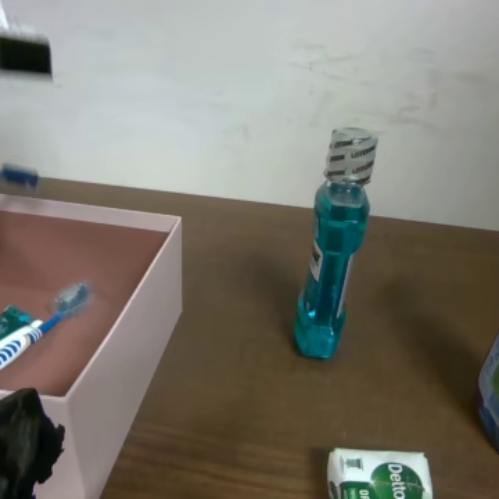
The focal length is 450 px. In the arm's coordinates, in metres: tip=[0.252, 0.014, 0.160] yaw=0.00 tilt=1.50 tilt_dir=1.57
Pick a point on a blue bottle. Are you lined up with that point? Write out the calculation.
Blue bottle: pixel (340, 198)
Spot straight below the gripper: below the image
Gap right in the image ≈ 0.054 m
Gap up in the image ≈ 0.213 m
Image right, in the arm's axes = (cos(yaw), sin(yaw)) = (cos(0.00), sin(0.00)) = (1.000, 0.000)
Image up, in the arm's axes = (-sin(yaw), cos(yaw)) = (0.000, 1.000)
Move = gap right × image right + gap up × image up = 0.054 × (1.000, 0.000) + 0.213 × (0.000, 1.000) = (0.054, 0.213) m
Target = tip + move = (0.252, 0.014) + (0.054, 0.213) = (0.306, 0.227) m
Length of the move = √(0.054² + 0.213²) = 0.220 m
Lined up (within 0.02 m)? 0.220 ≥ 0.02, so no
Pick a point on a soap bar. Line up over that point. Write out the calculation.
Soap bar: pixel (368, 473)
Spot straight below the gripper: below the image
Gap right in the image ≈ 0.069 m
Gap up in the image ≈ 0.088 m
Image right, in the arm's axes = (cos(yaw), sin(yaw)) = (cos(0.00), sin(0.00)) = (1.000, 0.000)
Image up, in the arm's axes = (-sin(yaw), cos(yaw)) = (0.000, 1.000)
Move = gap right × image right + gap up × image up = 0.069 × (1.000, 0.000) + 0.088 × (0.000, 1.000) = (0.069, 0.088) m
Target = tip + move = (0.252, 0.014) + (0.069, 0.088) = (0.321, 0.102) m
Length of the move = √(0.069² + 0.088²) = 0.112 m
Already lined up (within 0.02 m)? 0.112 ≥ 0.02, so no
